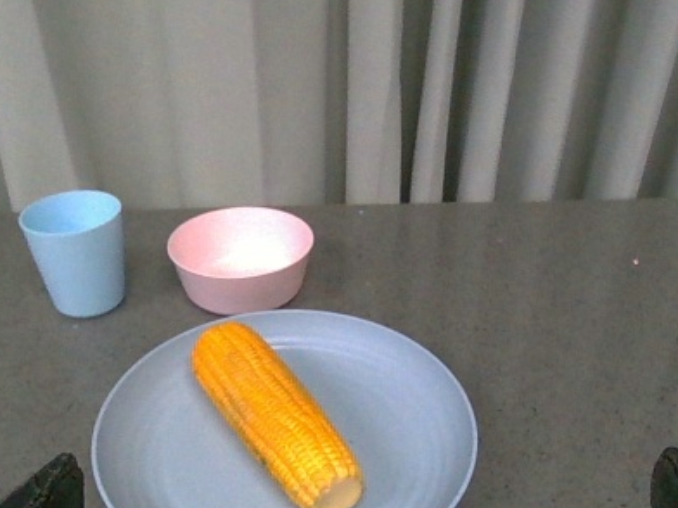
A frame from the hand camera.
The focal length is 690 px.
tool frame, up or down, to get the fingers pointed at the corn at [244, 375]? Down
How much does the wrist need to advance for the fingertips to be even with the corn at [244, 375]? 26.1cm
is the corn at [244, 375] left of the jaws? Yep
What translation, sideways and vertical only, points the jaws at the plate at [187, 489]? 7.8cm to the left and 21.4cm down
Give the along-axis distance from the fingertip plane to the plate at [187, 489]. 21.5cm
